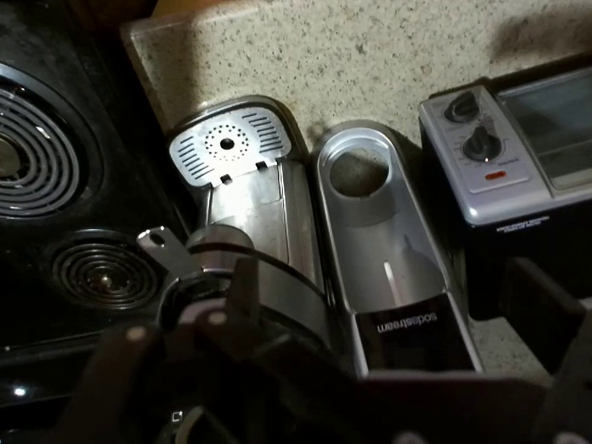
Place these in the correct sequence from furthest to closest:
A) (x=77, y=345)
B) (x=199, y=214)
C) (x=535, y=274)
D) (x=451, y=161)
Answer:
(x=77, y=345), (x=199, y=214), (x=451, y=161), (x=535, y=274)

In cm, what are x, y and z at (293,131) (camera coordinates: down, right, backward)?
(-12.0, -0.4, -60.2)

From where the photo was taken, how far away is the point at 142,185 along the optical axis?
58.2 centimetres

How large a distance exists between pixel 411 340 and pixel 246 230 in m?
0.234

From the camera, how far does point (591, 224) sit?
466 millimetres

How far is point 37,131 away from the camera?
1.676 ft

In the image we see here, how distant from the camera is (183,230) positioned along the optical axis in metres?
0.641

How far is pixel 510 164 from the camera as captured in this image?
1.523 feet

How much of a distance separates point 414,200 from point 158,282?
0.407 meters

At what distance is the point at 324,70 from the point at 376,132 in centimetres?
10.6

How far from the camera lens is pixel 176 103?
1.866 feet

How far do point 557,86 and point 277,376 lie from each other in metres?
0.571

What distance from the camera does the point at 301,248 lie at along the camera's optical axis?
48.0 centimetres

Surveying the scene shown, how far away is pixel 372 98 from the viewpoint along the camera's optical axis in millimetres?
587

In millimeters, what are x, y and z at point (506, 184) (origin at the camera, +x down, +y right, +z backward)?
(-38, 210, -454)

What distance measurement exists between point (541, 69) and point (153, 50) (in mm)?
469

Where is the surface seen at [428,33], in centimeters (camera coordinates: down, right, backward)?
(-22.3, 15.6, -53.8)

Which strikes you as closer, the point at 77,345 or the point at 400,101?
the point at 400,101

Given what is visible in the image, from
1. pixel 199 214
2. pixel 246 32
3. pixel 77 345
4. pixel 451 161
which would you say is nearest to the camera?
pixel 451 161

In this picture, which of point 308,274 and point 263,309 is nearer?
point 263,309

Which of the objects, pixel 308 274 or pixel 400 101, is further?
pixel 400 101

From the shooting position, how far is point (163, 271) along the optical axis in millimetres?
683

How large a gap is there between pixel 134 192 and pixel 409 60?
38.6cm
